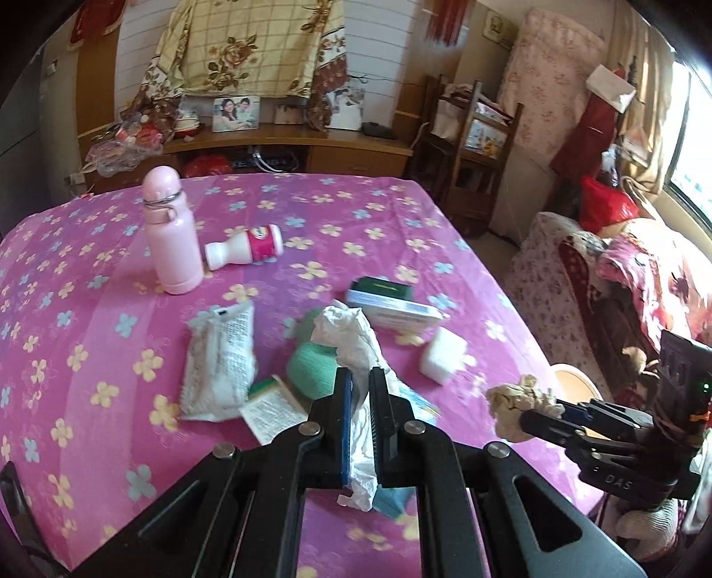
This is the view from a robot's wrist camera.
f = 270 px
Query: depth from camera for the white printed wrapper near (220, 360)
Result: 9.0 inches.
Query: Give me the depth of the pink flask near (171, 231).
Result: 10.0 inches.
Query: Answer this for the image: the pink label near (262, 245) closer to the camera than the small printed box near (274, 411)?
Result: No.
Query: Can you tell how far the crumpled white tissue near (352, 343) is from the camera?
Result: 5.4 inches.
